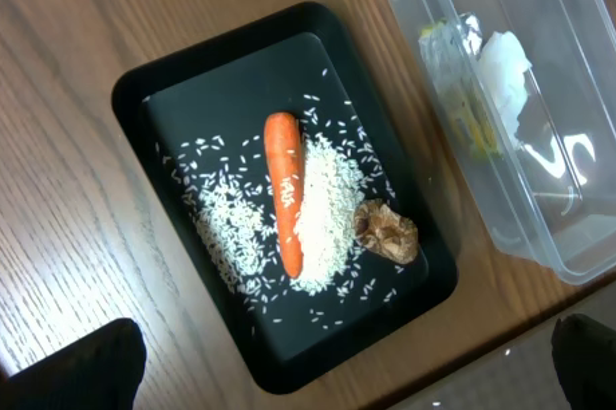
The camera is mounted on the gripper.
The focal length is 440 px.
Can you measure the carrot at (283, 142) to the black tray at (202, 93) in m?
0.082 m
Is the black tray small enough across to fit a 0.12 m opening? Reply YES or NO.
NO
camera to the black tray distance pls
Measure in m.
0.364 m
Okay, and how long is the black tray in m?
0.285 m
